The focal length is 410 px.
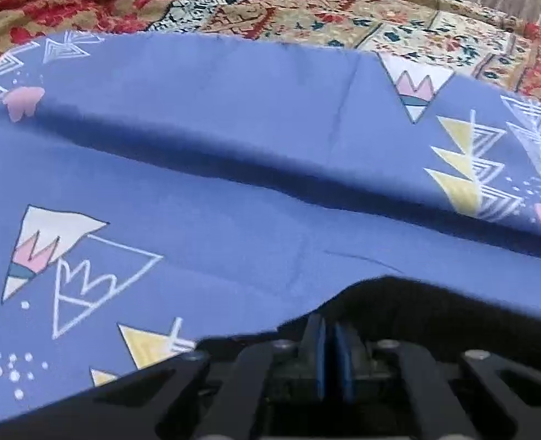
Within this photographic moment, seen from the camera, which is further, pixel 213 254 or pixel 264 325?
pixel 213 254

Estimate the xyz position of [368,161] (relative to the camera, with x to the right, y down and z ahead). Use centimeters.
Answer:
(8.0, -4.9, 33.0)

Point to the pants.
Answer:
(439, 308)

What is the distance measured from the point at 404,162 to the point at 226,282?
7.06 inches

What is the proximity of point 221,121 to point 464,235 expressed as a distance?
0.763 ft

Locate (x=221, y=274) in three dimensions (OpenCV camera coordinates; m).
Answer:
(-0.032, 0.035, 0.266)

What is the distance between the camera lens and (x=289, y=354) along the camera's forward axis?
10.3 cm

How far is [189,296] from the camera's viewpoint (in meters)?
0.25

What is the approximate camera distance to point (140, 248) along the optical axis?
27.7cm

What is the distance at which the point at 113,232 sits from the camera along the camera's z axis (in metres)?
0.29

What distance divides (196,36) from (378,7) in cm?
26.5

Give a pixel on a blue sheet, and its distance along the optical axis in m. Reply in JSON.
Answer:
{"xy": [216, 181], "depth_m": 0.347}

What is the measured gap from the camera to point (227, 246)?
0.29 metres

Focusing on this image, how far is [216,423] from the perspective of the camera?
6.7 centimetres

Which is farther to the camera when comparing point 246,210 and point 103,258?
point 246,210

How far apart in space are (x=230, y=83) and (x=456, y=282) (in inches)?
10.75

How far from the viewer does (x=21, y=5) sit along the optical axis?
46.5 cm

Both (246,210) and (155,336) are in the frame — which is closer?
(155,336)

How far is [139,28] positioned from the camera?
475mm
